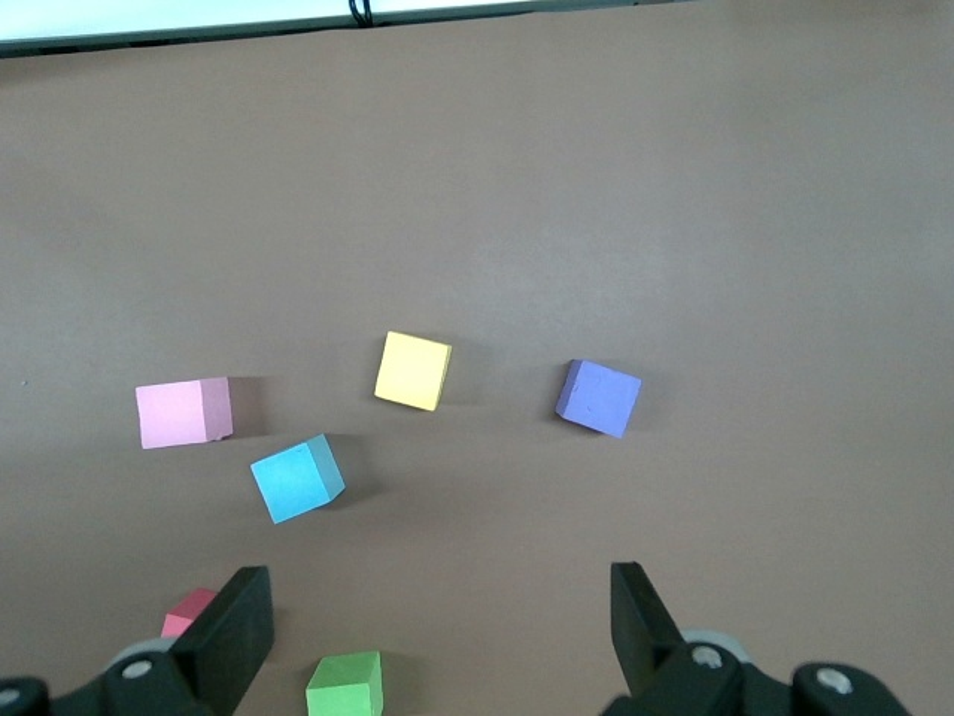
In the image, the sideways direction toward the blue block at pixel <300, 478> for the gripper is left.
On the horizontal axis of the image, the gripper is positioned relative to the yellow cube at pixel <412, 372> on the right.
